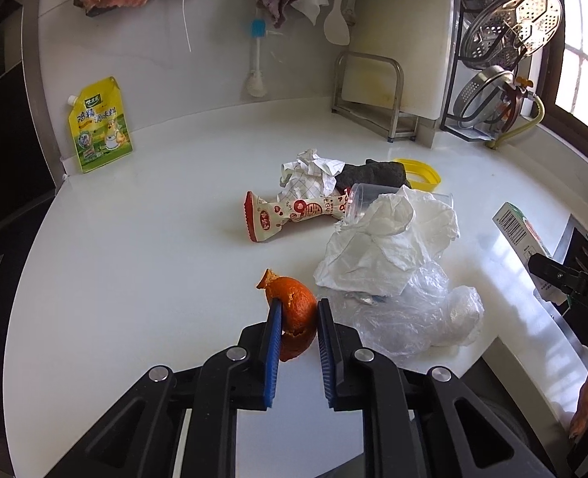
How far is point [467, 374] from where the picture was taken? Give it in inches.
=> 6.3 in
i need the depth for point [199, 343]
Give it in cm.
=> 16.7 cm
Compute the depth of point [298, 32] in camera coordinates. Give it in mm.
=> 428 mm
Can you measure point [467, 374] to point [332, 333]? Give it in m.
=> 0.173 m
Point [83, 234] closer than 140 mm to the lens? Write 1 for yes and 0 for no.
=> 0
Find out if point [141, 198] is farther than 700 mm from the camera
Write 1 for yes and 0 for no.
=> 0
